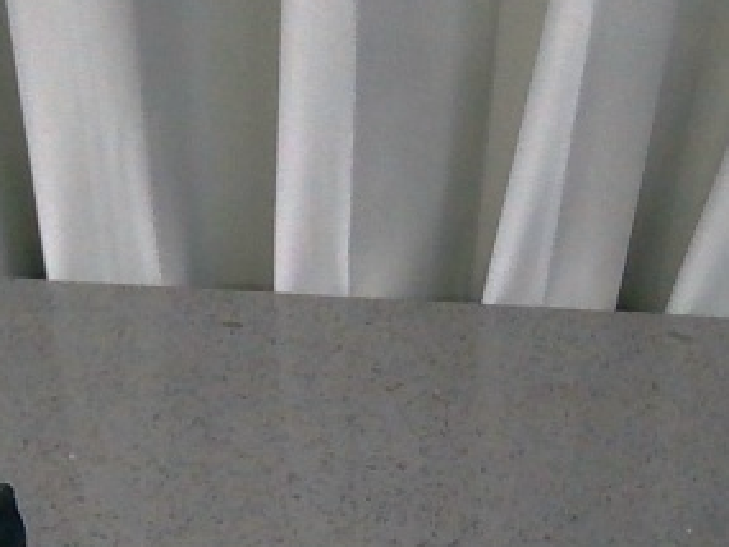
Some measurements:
What depth would a depth sensor at the camera report for the spot at pixel (200, 456)?
Answer:
Approx. 20.6 inches.
More than 9 inches between the camera and the spot at pixel (318, 515)? Reply YES or NO.
Answer:
YES.
Find the depth of the spot at pixel (223, 310).
Answer:
Approx. 25.4 inches.
